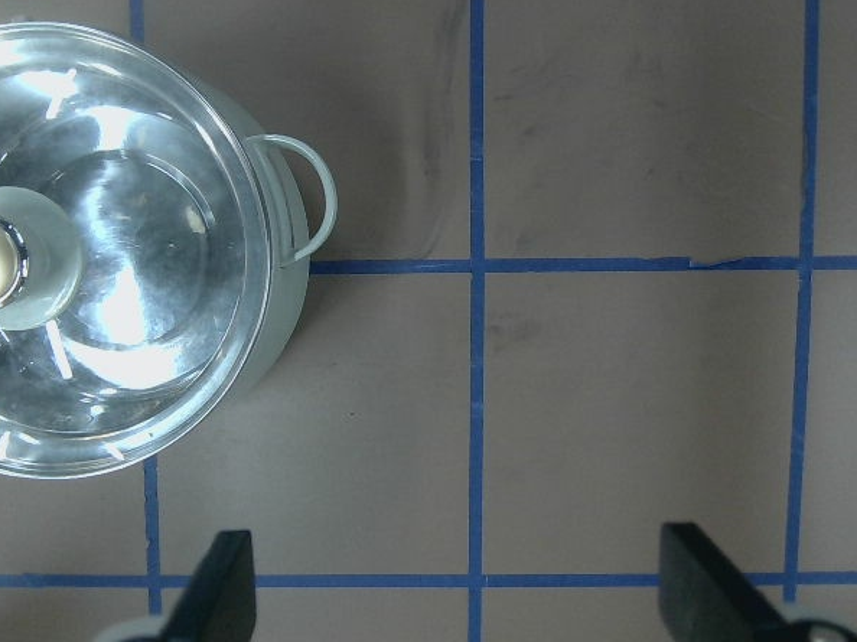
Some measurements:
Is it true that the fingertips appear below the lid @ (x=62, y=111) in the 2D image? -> Yes.
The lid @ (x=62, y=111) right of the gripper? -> No.
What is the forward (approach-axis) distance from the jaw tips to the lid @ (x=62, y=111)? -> Looks like 26.3 cm.
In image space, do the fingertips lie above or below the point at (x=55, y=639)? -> In the picture, the fingertips are above the point at (x=55, y=639).
